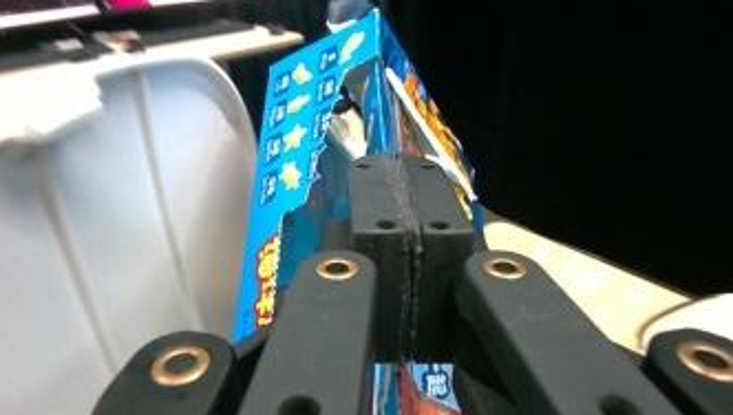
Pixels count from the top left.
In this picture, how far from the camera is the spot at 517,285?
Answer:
7.3cm.
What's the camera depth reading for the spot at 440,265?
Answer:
8.9cm.
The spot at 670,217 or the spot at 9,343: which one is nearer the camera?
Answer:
The spot at 9,343.
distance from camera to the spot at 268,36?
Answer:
175.2cm.
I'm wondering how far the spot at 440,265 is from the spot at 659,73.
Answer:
122.2cm.
